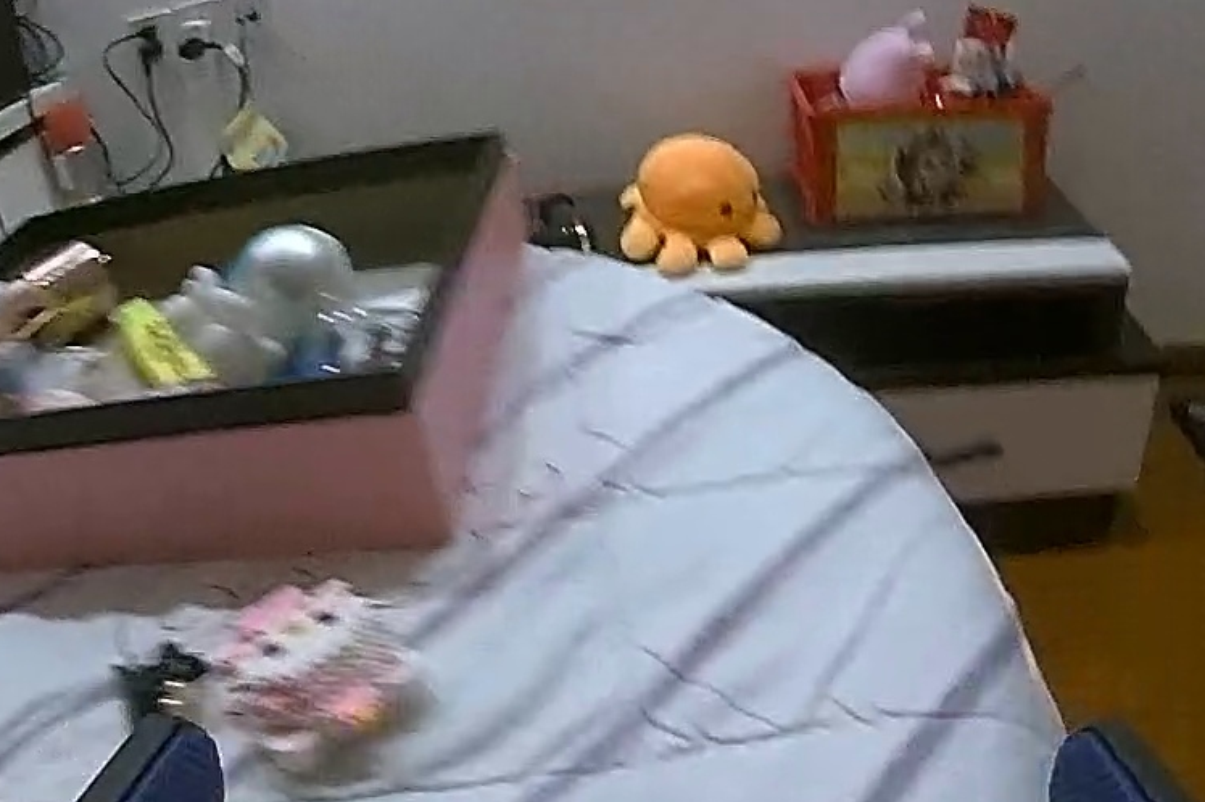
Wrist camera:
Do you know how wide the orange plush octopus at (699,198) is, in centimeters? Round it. About 18 cm.
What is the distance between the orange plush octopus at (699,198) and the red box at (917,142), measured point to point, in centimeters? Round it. It comes to 30 cm.
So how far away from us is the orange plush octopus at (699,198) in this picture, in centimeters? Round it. Roughly 113 cm from the viewpoint.
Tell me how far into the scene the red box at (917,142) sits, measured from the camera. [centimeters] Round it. The camera is 117 cm from the red box at (917,142).
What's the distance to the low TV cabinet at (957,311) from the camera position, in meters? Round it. Maybe 1.14 m.
